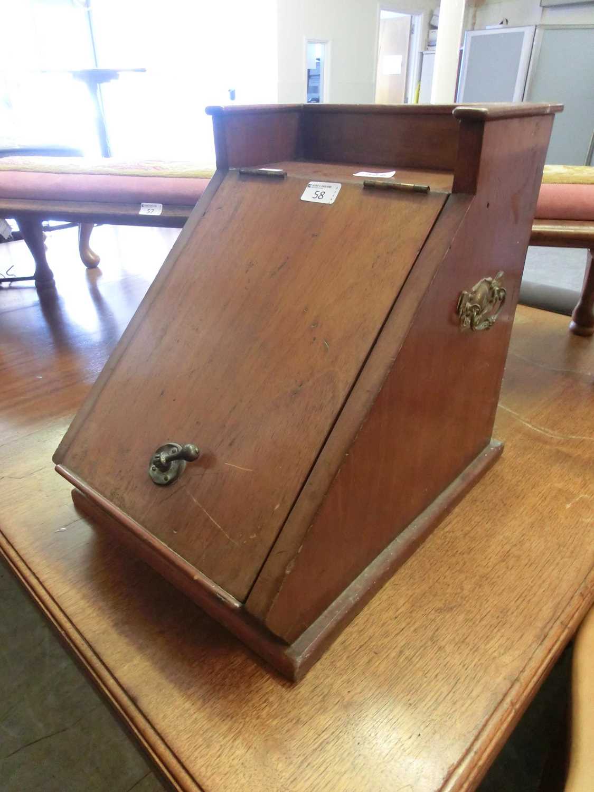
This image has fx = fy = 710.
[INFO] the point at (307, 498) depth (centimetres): 71.8
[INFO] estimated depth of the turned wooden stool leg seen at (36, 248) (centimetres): 171.4
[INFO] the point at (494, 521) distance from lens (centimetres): 93.6
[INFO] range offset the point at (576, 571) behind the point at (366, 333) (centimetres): 11.7
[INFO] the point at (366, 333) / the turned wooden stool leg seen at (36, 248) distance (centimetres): 122.9
